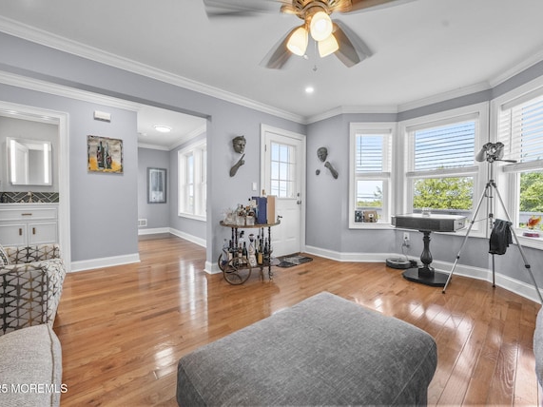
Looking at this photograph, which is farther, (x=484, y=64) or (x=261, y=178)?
(x=261, y=178)

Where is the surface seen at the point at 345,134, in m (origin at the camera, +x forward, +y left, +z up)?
(3.96, -1.23, 1.14)

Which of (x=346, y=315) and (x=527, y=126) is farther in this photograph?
(x=527, y=126)

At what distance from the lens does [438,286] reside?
110 inches

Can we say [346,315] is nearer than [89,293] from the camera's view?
Yes

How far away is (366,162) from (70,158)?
433 cm

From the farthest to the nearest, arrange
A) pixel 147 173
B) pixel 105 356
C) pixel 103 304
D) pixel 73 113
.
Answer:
pixel 147 173
pixel 73 113
pixel 103 304
pixel 105 356

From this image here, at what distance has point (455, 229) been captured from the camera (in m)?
2.66

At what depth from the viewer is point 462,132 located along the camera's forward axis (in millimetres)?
3259

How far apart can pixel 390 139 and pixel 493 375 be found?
328cm

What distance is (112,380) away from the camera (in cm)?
143

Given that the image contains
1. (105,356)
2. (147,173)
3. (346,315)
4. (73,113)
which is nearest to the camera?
(346,315)

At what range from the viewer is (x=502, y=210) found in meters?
2.90

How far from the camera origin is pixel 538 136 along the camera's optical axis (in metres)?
2.46

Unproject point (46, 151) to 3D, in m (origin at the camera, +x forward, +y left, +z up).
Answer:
(4.02, 3.64, 0.84)

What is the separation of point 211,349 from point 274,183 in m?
3.30

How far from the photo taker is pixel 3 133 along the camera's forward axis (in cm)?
382

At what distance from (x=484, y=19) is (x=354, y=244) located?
301cm

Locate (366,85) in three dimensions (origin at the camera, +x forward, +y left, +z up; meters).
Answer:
(3.13, -1.25, 1.55)

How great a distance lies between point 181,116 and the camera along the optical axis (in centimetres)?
447

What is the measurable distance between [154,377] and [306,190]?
3608 millimetres

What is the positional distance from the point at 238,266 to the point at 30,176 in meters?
3.75

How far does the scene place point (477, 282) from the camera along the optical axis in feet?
9.61
